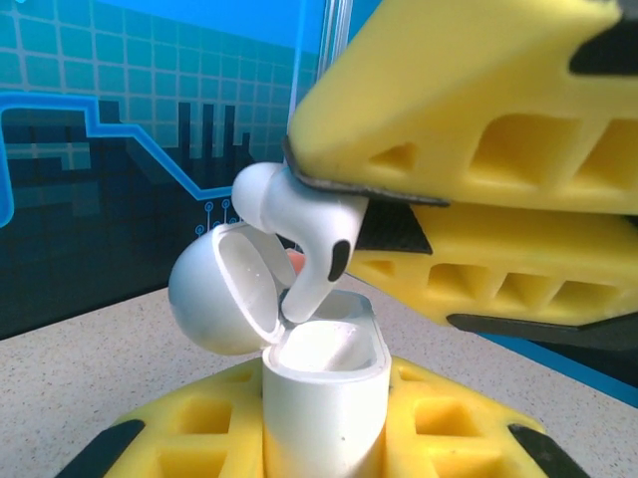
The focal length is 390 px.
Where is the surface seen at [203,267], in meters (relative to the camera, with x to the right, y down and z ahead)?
(-0.022, 0.006, 0.074)

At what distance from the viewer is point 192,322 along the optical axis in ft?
0.248

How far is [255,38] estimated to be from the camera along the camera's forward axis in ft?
2.087

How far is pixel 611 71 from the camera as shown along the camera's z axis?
38 millimetres

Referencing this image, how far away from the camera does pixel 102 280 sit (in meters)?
0.563

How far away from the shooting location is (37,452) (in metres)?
0.351

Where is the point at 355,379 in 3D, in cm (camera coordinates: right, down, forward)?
(0.6, 2.2, 6.1)

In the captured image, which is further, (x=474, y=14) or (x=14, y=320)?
(x=14, y=320)

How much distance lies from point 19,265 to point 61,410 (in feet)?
0.636

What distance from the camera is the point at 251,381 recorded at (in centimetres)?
8.0

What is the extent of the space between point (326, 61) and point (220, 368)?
0.590 meters

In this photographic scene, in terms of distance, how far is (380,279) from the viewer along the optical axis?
6.9 centimetres

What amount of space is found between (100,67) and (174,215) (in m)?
0.234

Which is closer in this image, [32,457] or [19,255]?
[32,457]

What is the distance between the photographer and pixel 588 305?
0.068 meters

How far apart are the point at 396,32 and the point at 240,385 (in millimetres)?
69

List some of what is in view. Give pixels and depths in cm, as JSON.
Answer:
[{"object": "open case", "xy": [321, 389], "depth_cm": 6.0}, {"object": "white earbud", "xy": [300, 224], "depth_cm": 5.8}]

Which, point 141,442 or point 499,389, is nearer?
point 141,442
